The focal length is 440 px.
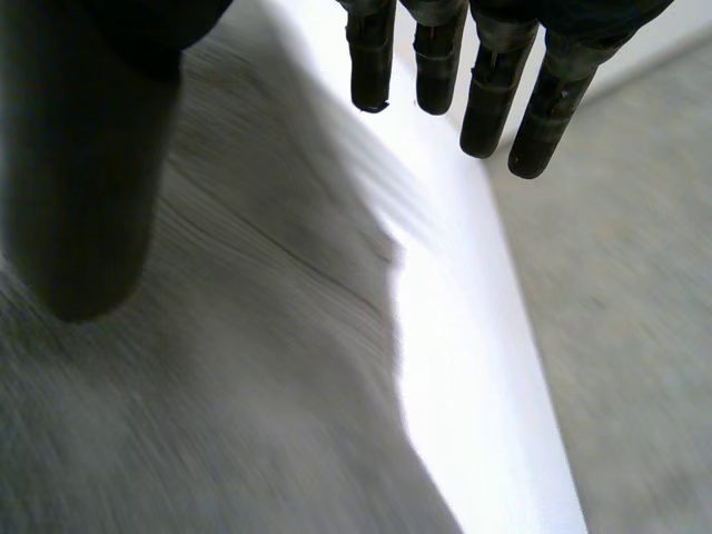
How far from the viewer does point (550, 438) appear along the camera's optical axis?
0.55 metres

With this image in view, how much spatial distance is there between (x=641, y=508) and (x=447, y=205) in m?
0.42

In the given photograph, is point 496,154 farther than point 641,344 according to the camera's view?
Yes

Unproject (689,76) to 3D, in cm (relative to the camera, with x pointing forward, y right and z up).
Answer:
(66.5, 51.6, 28.7)

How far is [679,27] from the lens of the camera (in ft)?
2.18

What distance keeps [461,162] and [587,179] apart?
8.00 inches

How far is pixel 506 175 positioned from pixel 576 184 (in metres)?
0.13

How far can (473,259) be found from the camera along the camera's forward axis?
1.920 feet

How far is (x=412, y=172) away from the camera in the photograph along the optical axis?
531 mm

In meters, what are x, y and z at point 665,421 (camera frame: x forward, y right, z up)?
(0.518, 0.374, -0.188)

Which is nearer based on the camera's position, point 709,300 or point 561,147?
point 709,300

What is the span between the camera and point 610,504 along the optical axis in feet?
1.71

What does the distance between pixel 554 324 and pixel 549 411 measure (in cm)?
12.9

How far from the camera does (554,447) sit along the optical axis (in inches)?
21.64

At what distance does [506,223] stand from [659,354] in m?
0.31

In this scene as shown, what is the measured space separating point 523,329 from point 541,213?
0.22m

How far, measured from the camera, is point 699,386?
0.51m

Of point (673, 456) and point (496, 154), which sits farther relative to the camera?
point (496, 154)

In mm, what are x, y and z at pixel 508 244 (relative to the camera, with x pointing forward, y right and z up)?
(745, 267, 33)

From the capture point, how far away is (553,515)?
47.5cm

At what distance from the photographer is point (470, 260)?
1.876 ft
